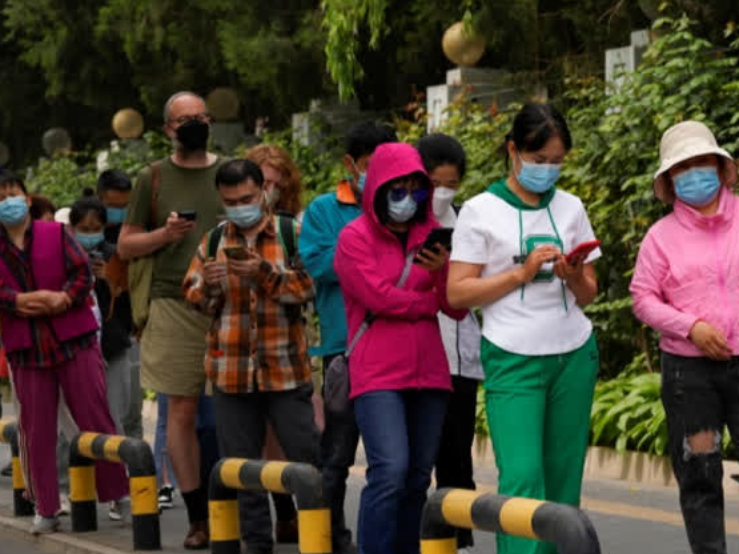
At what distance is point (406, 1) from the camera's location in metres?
48.1

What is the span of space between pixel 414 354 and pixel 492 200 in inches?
35.0

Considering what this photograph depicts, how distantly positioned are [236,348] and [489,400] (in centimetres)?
352

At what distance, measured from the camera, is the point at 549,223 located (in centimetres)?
1571

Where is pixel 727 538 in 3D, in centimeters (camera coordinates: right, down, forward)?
(183, 134, 2025)

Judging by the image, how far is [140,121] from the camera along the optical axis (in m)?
64.1

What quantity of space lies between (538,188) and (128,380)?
1005 cm

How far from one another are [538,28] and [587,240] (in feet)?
91.5

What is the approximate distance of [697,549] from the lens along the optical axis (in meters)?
16.2

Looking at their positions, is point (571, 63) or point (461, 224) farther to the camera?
point (571, 63)

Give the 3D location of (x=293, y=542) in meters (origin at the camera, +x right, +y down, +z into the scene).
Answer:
(-0.40, 1.41, 20.95)

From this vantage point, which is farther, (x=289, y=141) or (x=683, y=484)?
(x=289, y=141)

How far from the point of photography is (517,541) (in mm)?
15054

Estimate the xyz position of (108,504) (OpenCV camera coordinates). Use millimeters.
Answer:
(-1645, 1431, 24941)

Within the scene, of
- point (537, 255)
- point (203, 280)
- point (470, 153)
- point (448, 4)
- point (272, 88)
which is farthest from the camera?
point (272, 88)

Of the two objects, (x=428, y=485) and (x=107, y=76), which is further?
(x=107, y=76)

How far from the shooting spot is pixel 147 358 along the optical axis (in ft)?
68.1

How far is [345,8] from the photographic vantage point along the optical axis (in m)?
33.4

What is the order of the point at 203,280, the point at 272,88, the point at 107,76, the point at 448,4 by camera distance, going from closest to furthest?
1. the point at 203,280
2. the point at 448,4
3. the point at 272,88
4. the point at 107,76

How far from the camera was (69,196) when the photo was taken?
193 feet

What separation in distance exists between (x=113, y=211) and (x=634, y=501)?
380 centimetres

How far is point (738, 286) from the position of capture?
16.1 metres

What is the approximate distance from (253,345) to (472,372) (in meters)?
1.95
